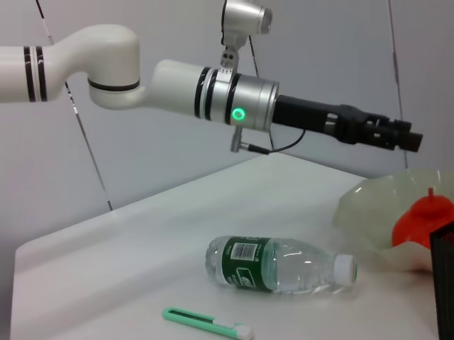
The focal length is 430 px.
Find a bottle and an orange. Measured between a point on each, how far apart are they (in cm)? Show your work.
Bottle: pixel (276, 264), depth ≈ 48.5 cm
Orange: pixel (424, 216), depth ≈ 47.9 cm
Offset across the image ≈ 17.2 cm
Depth offset = 48.5 − 47.9 = 0.6 cm
Distance = √(offset across the image² + depth offset²) = √(17.2² + 0.6²) = 17.2 cm
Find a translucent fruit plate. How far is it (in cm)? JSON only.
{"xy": [369, 213], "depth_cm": 58.1}
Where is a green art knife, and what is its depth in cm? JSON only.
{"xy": [206, 322], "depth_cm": 47.3}
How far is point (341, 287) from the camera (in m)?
0.490
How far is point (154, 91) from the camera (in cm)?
47.7
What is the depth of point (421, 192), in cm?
59.4
